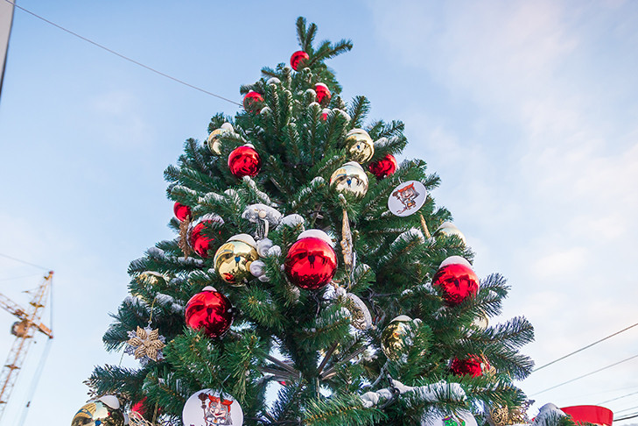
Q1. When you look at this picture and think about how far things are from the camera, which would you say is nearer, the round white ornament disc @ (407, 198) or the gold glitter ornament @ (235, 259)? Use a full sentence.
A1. Of the round white ornament disc @ (407, 198) and the gold glitter ornament @ (235, 259), the lower depth value goes to the gold glitter ornament.

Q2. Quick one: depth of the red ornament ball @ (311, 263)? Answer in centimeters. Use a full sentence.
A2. The camera is separated from the red ornament ball @ (311, 263) by 111.1 centimeters.

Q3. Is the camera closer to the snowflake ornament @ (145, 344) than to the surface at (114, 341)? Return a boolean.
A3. true

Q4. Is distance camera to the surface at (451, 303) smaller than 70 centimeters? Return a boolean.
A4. false

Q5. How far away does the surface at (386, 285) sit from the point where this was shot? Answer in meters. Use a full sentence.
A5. Seen from the camera, the surface at (386, 285) lies at a depth of 1.557 meters.

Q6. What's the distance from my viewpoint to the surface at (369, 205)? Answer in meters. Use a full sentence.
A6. Seen from the camera, the surface at (369, 205) lies at a depth of 1.578 meters.

